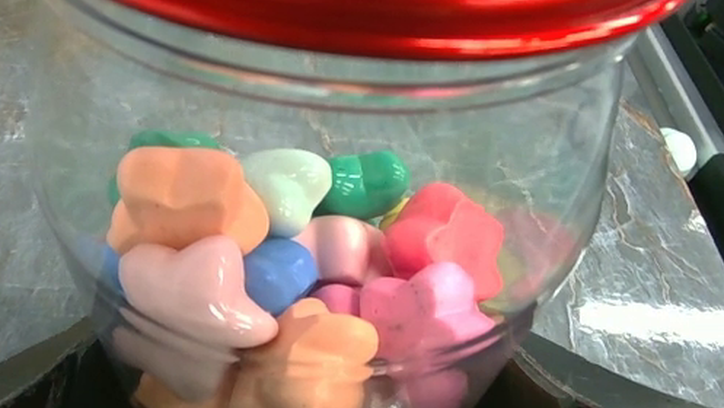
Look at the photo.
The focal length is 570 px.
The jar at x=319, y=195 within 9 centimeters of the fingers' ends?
Yep
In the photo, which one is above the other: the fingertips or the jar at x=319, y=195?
The jar at x=319, y=195
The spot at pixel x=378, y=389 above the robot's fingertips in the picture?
Nope
